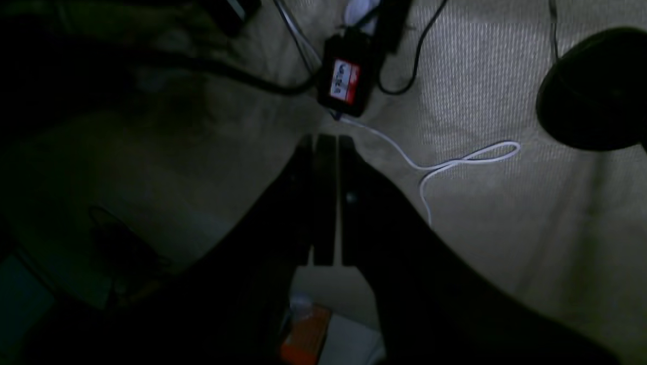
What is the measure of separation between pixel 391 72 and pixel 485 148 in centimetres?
26.4

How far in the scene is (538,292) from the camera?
2.699 ft

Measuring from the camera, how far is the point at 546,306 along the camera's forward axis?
0.848 meters

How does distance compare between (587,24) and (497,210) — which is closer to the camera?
(587,24)

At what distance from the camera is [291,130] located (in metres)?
0.769

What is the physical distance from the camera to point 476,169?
2.197ft

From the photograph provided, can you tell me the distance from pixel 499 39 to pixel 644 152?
34.5 centimetres

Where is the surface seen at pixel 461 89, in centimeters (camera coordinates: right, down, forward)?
(27.8, -18.6, 58.6)

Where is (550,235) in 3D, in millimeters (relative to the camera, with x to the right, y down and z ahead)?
(551, 128, 698)

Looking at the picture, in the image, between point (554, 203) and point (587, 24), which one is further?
point (554, 203)

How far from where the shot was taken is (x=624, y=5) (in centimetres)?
42.4

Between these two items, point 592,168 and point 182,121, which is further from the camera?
point 182,121

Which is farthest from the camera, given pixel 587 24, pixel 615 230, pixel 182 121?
pixel 182 121

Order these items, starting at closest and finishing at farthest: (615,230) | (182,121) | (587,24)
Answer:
1. (587,24)
2. (615,230)
3. (182,121)

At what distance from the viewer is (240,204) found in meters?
1.034

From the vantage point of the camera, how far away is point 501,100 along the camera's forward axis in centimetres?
57.2

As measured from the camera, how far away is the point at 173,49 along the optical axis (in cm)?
72.7

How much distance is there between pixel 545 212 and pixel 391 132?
1.320ft

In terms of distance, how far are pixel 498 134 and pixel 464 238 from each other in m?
0.314

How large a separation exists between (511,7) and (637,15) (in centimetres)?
17.6

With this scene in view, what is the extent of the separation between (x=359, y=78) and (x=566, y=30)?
34.9cm

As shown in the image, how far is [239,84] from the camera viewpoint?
2.395ft

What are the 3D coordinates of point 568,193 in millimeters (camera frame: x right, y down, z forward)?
(532, 24, 623)
